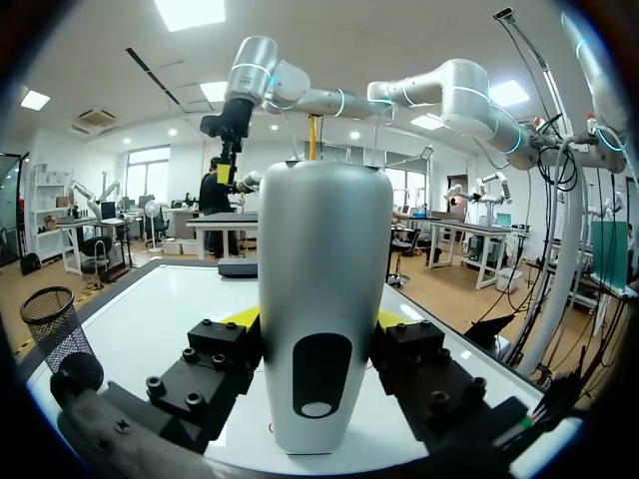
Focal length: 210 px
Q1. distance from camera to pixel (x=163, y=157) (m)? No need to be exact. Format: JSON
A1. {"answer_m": 4.29}

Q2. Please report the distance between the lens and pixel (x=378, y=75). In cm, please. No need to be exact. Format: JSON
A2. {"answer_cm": 208}

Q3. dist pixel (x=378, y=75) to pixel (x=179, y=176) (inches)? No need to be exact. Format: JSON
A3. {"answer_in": 199}

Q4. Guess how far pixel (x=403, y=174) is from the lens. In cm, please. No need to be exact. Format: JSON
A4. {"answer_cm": 533}

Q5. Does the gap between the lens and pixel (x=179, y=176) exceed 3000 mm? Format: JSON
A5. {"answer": true}

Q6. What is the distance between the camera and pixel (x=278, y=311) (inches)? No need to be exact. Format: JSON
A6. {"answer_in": 3}

